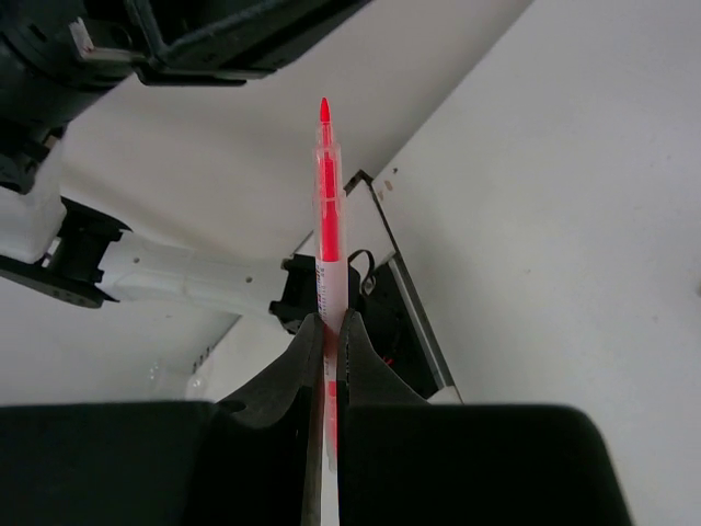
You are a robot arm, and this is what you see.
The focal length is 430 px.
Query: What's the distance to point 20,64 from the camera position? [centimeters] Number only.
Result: 17.0
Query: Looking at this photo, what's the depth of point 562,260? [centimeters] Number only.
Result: 36.9
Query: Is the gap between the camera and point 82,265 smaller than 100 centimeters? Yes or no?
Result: yes
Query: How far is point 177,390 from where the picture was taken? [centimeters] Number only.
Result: 90.3
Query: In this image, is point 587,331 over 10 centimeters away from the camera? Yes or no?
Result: yes
